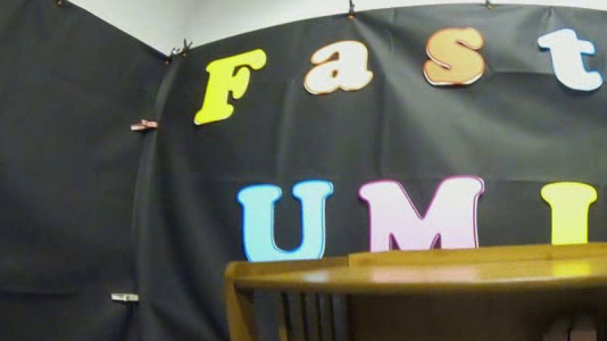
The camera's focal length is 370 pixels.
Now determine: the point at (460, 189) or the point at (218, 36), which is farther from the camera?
The point at (218, 36)
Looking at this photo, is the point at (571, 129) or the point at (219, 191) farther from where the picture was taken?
The point at (219, 191)
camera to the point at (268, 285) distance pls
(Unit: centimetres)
35.7 centimeters
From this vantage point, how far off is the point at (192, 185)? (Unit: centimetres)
124.5 centimeters
